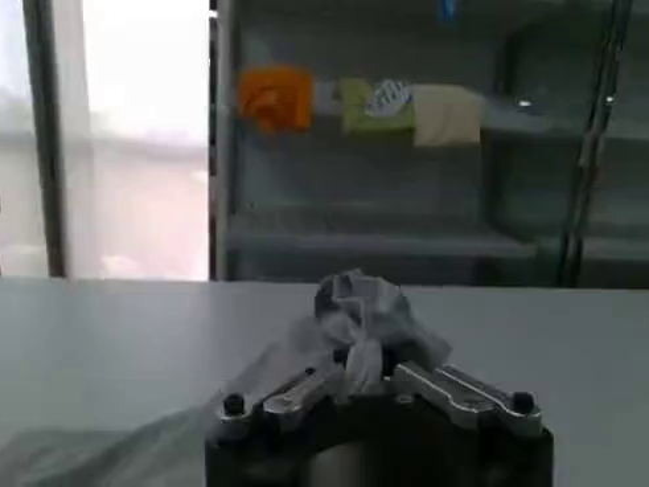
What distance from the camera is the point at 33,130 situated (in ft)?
5.36

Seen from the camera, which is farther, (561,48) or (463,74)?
(463,74)

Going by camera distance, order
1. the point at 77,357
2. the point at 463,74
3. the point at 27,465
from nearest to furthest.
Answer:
the point at 27,465, the point at 77,357, the point at 463,74

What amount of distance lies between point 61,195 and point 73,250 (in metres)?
0.22

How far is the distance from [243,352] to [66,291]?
283 mm

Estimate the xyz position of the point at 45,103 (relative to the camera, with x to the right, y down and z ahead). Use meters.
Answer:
(-1.002, -0.501, 1.596)

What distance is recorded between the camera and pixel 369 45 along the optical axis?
1460mm

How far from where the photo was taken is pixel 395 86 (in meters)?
1.13

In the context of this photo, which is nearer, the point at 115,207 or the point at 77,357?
the point at 77,357

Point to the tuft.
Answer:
(361, 318)

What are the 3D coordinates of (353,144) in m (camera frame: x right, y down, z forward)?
(0.101, -0.338, 1.503)

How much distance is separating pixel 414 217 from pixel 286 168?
473 mm

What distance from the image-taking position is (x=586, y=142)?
110.5 cm

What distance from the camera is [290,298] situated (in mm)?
589

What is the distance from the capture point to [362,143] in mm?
1505

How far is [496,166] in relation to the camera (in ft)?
5.01

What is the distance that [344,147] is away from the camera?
1502mm

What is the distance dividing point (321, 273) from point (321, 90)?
0.66m
